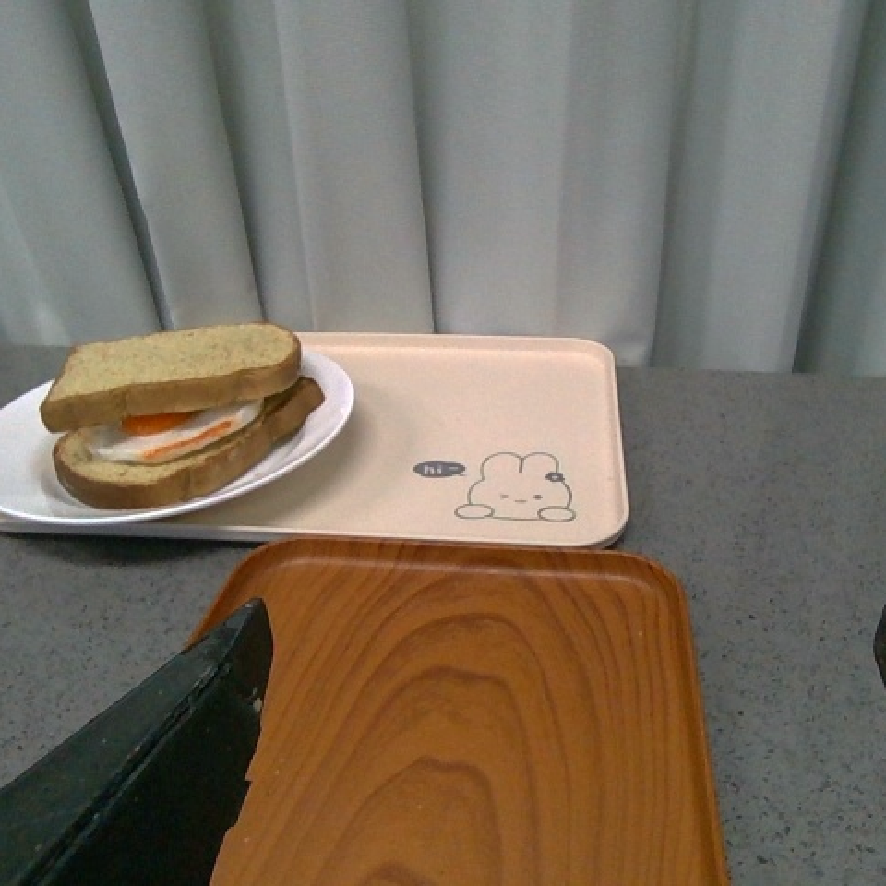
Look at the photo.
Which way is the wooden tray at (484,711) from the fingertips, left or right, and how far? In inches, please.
left by 0.6
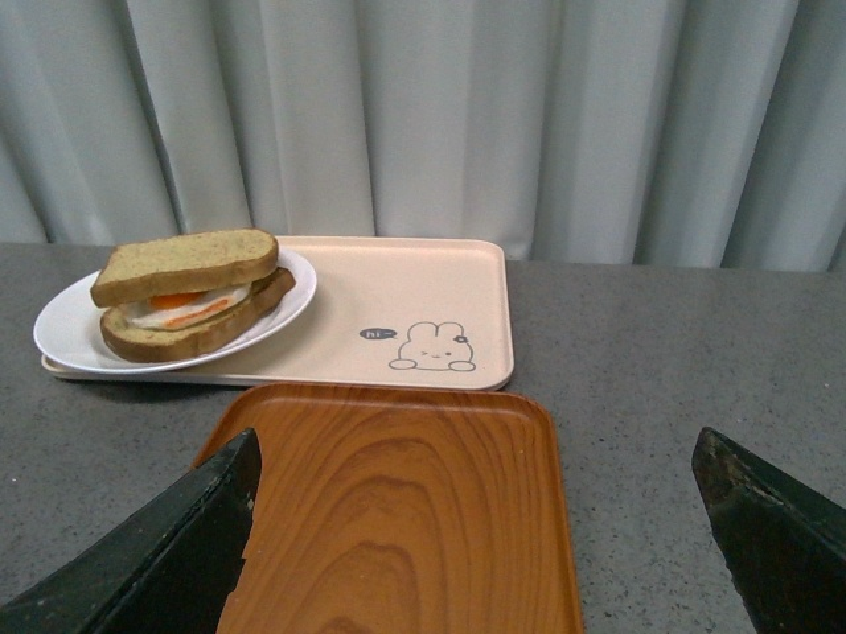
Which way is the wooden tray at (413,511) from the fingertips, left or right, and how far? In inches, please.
left by 0.6
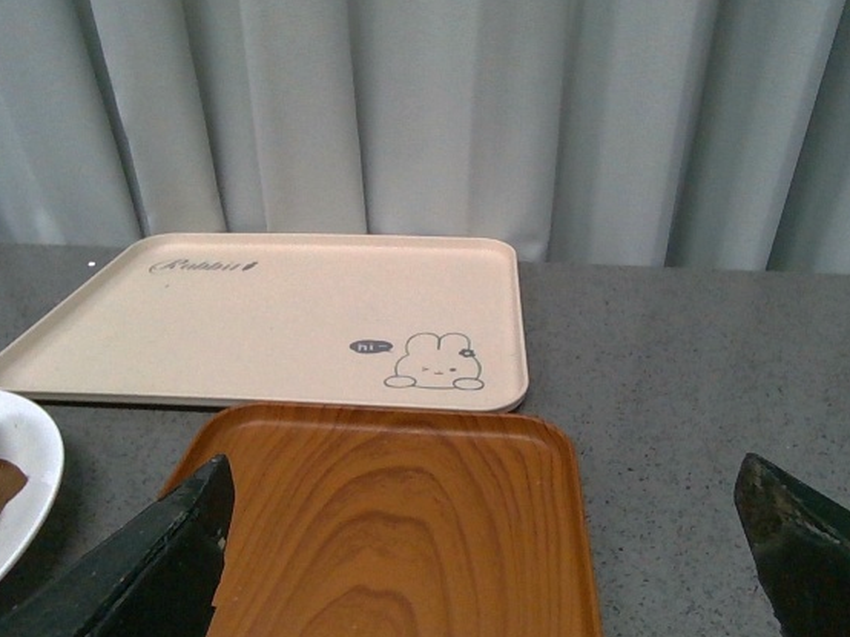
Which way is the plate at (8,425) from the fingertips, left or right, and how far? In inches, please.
left by 9.9
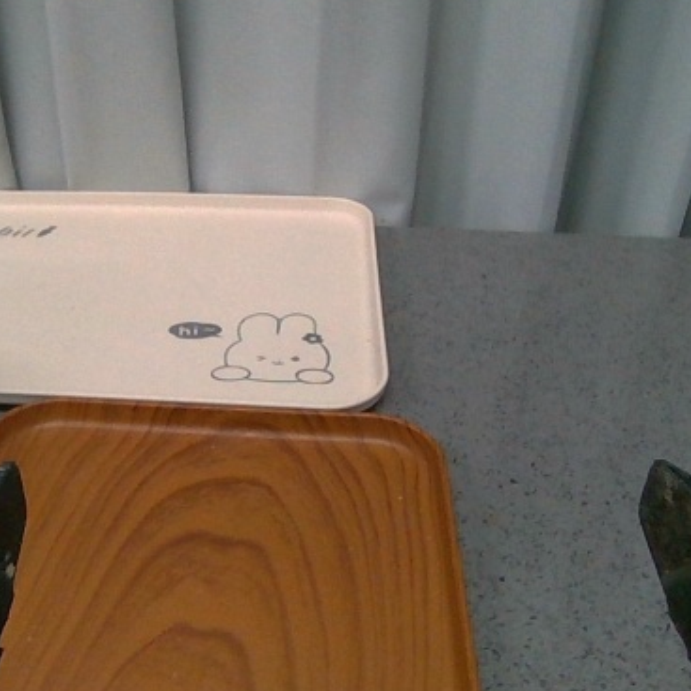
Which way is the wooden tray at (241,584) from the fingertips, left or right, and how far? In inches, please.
left by 0.6
